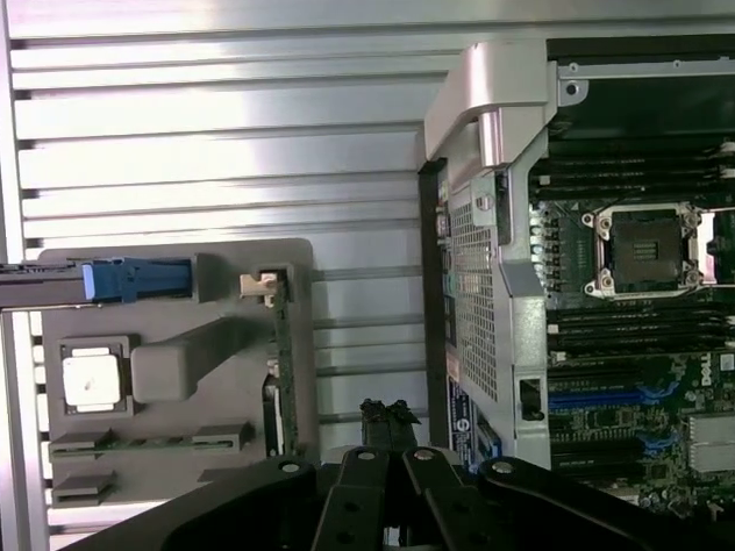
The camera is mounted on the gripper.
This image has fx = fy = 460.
Would you say the surface at (x=479, y=456) sits under 0.2 m away from the camera? Answer yes or no.
=> no
distance from camera to the surface at (x=186, y=238)?
=> 0.374 m
Of the surface at (x=144, y=367) and the surface at (x=36, y=247), which one is farther from the camera?
=> the surface at (x=36, y=247)
Quick one: depth of the surface at (x=232, y=416)?
=> 0.372 m
The surface at (x=186, y=238) is how far from the surface at (x=144, y=367)?
=> 0.167 m
What is the depth value of the surface at (x=271, y=266)?
=> 0.334 m
How far off is the surface at (x=715, y=507) from whoever took this picture?
=> 0.372 m
